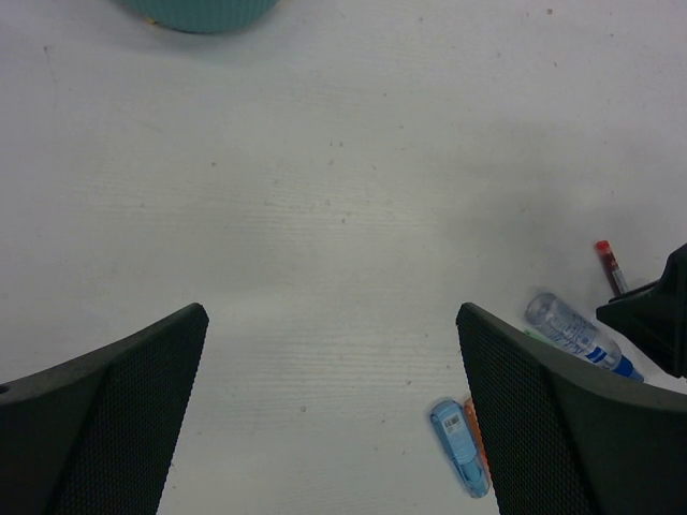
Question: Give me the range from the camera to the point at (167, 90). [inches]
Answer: 11.3

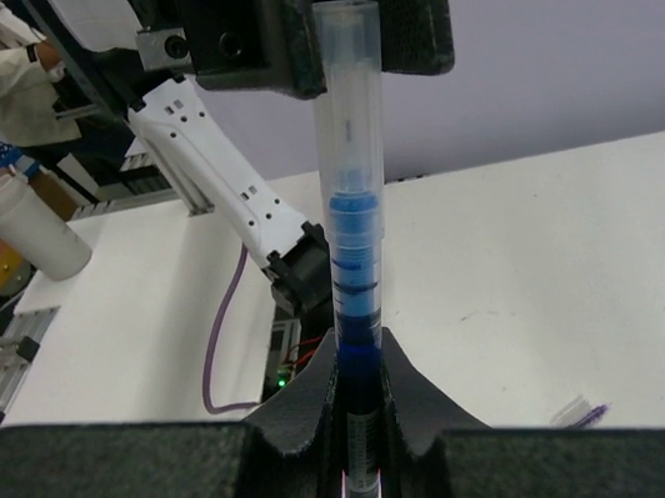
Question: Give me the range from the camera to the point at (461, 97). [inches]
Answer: 27.4

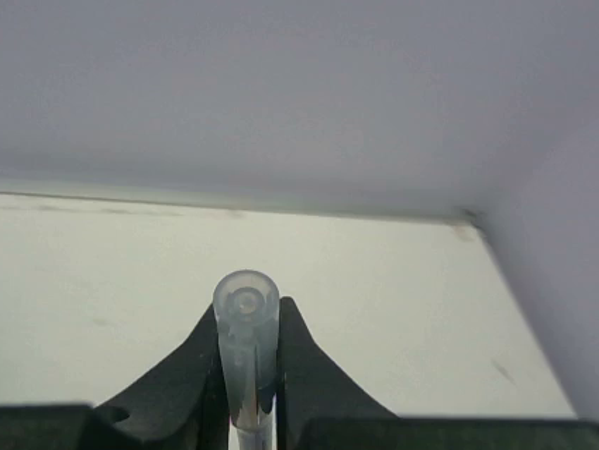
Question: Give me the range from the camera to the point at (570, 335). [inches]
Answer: 34.6

